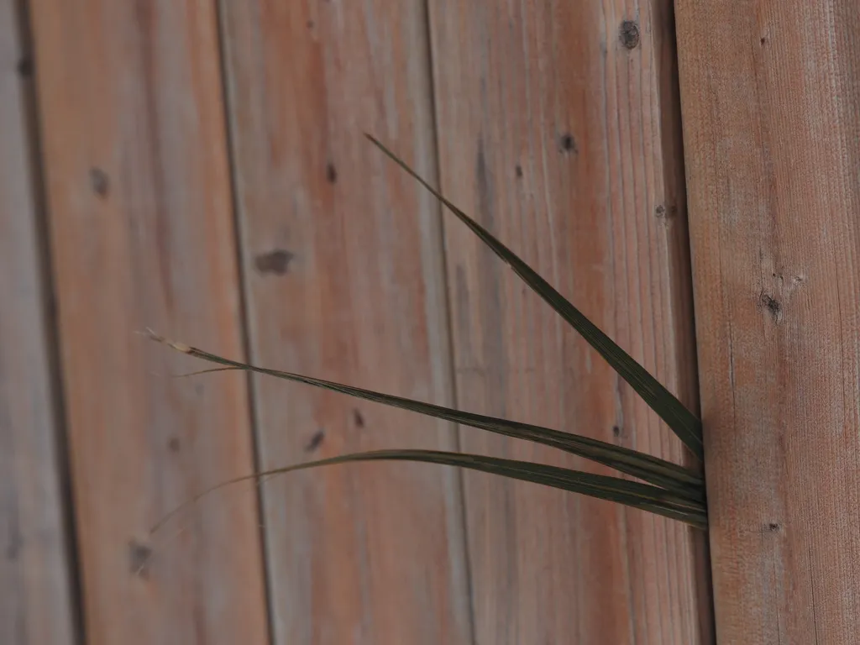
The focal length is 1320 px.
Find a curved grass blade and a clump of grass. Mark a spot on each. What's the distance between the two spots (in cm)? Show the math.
Curved grass blade: pixel (512, 471), depth ≈ 83.0 cm
Clump of grass: pixel (652, 470), depth ≈ 86.7 cm
Difference across the image ≈ 9.5 cm
Depth difference = 86.7 - 83.0 = 3.7 cm
Straight-line distance = sqrt(difference across the image^2 + depth difference^2) = sqrt(9.5^2 + 3.7^2) = 10.2 cm
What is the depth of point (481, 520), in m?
1.046
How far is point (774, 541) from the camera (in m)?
0.874
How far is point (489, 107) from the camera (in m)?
1.010
